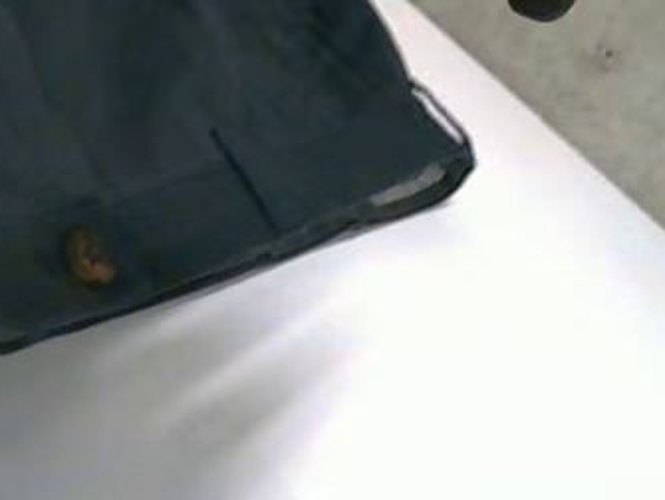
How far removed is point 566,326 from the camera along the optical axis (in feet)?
1.453

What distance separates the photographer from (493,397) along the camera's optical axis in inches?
13.72

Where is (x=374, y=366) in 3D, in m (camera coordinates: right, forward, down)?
(0.015, 0.311, 0.044)

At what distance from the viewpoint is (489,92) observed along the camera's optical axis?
0.684 meters

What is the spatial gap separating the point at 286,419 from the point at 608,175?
0.527m

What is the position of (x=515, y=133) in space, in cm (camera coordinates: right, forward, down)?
(14.2, 63.9, -9.3)

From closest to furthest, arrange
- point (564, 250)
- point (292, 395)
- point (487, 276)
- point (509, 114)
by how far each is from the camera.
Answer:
point (292, 395), point (487, 276), point (564, 250), point (509, 114)

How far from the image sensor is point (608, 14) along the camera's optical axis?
0.678 metres

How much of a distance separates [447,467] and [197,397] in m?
0.103

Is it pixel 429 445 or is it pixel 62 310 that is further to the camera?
pixel 429 445

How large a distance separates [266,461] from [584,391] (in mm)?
210

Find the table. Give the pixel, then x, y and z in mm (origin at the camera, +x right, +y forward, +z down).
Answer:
(483, 467), at (55, 311, 81)

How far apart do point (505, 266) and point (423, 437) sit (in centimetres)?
16.9

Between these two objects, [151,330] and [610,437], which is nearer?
[151,330]

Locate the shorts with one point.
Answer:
(128, 94)

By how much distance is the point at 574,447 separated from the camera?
362 millimetres

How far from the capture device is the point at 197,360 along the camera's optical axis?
0.837 ft

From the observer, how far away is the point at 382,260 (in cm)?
36.8

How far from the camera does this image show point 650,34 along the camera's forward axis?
2.190 feet
